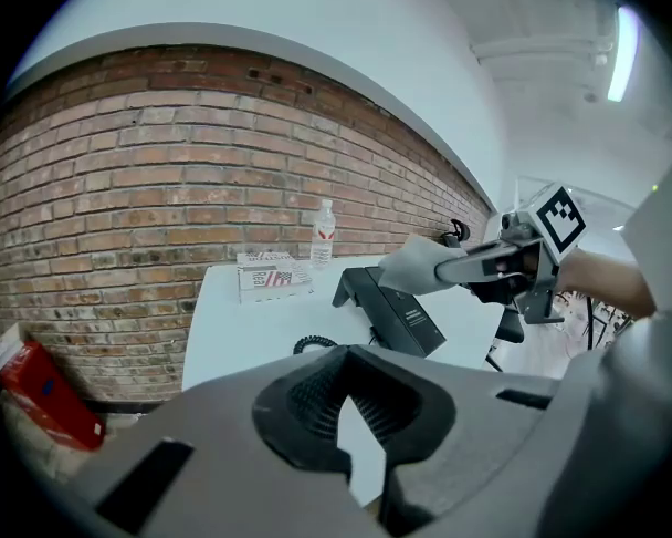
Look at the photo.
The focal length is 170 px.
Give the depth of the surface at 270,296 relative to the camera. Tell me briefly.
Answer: 351 mm, roughly.
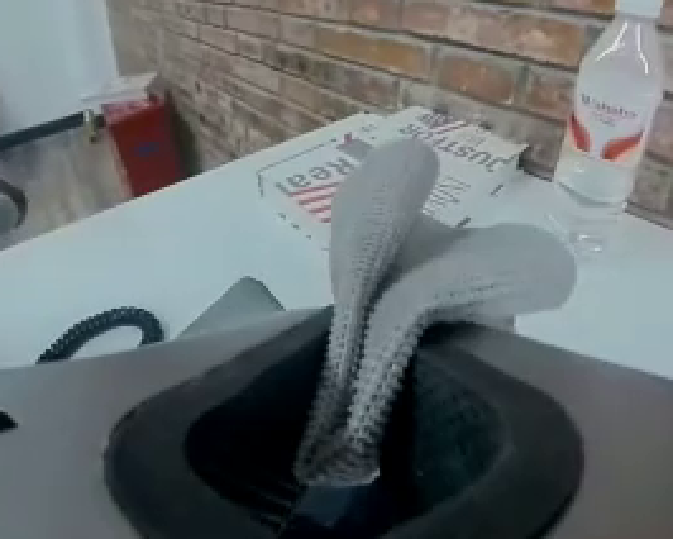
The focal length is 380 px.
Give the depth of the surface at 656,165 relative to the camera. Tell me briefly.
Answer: 302 mm, roughly.
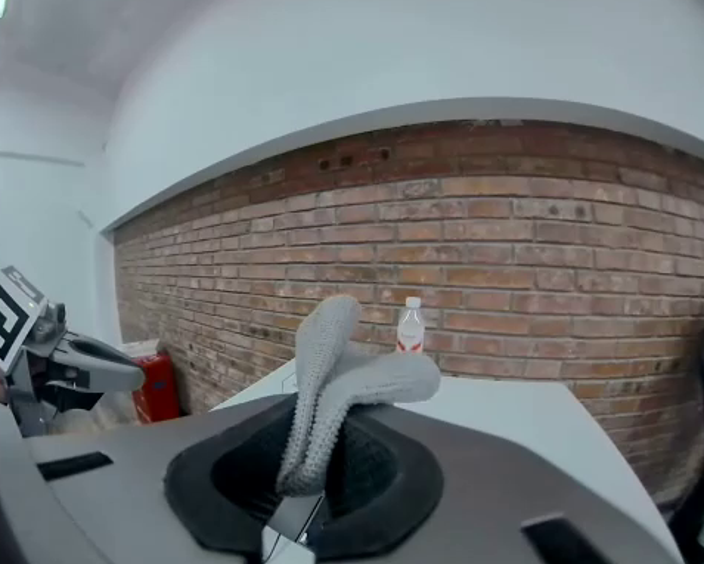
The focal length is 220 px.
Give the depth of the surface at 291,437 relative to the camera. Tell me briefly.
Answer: 76 mm, roughly.
